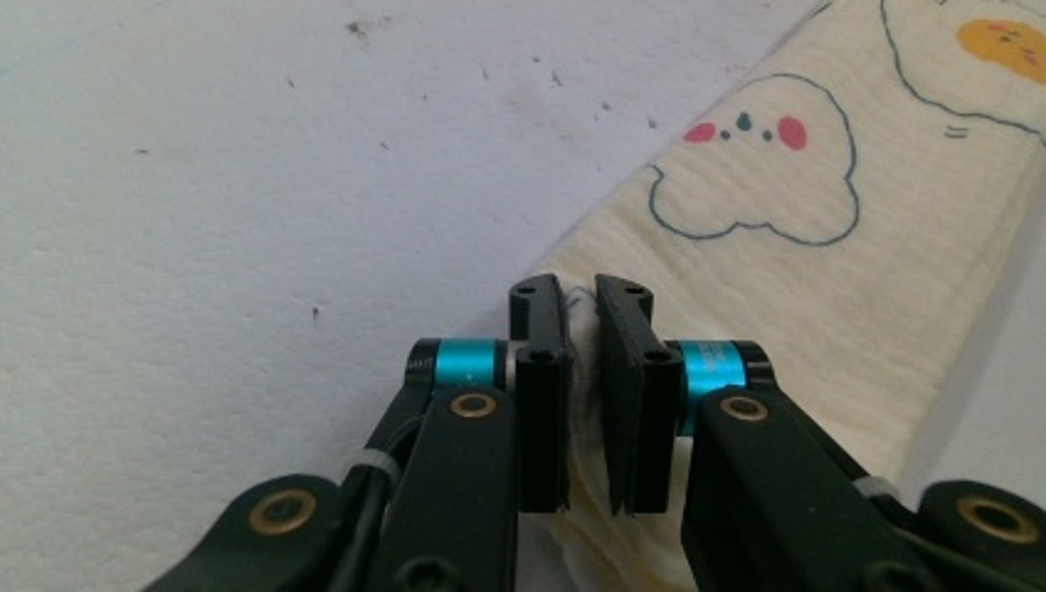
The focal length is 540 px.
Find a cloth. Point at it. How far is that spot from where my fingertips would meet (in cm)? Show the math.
Where the fingertips would meet: pixel (568, 331), depth ≈ 11.4 cm
Cloth: pixel (812, 228), depth ≈ 12.9 cm
Forward = object depth - fingertip depth = 12.9 - 11.4 = 1.5 cm
Right of the fingertips ≈ 6.0 cm
Down from the fingertips ≈ -2.4 cm
Total distance = √(forward² + right² + down²) = √(1.5² + 6.0² + (-2.4)²) = 6.6 cm
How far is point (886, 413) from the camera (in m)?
0.105
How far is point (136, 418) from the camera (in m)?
0.099
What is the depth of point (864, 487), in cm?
6.0
